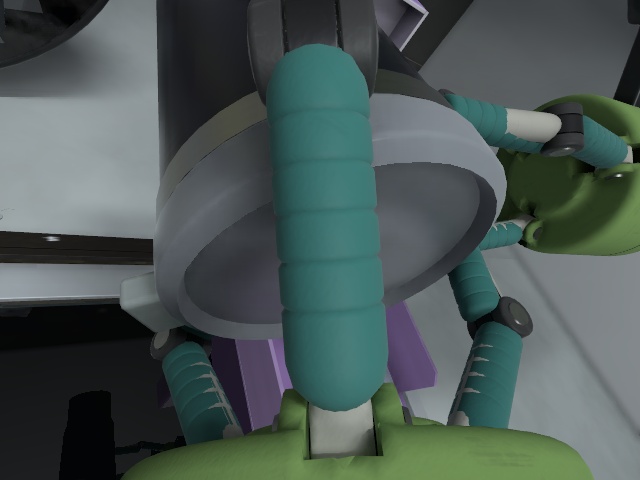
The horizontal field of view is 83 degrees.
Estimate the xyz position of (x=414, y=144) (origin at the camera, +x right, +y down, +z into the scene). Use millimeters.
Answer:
(18, -18, 67)

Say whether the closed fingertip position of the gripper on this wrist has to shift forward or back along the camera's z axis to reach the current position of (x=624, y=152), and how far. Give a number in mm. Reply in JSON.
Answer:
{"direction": "forward", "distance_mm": 18}

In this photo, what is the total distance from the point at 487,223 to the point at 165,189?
3.44 inches

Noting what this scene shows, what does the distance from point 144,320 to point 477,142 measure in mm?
93

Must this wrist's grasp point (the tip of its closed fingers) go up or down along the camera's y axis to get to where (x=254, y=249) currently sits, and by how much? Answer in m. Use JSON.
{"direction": "down", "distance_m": 0.027}

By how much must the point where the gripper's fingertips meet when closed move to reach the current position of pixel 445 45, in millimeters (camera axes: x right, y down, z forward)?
(513, -773, 1345)

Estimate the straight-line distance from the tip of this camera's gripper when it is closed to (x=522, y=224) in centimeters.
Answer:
12.7

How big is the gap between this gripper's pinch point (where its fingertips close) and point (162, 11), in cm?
8.3

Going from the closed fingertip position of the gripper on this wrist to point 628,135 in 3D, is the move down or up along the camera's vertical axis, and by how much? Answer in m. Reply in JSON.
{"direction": "up", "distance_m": 0.021}

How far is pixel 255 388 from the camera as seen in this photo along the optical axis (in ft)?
1.303

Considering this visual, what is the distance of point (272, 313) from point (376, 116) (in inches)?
3.14

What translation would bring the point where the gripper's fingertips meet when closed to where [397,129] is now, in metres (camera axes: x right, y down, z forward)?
(0.012, 0.005, -0.065)

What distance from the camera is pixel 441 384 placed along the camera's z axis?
0.666 m

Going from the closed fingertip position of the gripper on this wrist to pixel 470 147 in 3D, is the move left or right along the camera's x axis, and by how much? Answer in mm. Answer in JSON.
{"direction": "right", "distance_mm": 29}

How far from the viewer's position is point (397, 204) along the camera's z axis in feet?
0.291

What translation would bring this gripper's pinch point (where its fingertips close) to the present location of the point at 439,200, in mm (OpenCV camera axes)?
(29, 15, -37)

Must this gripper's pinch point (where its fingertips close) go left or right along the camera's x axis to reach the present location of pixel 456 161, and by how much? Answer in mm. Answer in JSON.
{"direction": "right", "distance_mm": 26}

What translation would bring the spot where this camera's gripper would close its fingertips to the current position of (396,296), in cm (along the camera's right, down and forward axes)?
(2.8, 4.7, 0.9)

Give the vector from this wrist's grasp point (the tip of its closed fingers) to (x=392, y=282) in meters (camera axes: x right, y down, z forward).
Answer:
(0.025, 0.041, 0.003)

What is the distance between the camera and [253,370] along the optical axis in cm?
40.4
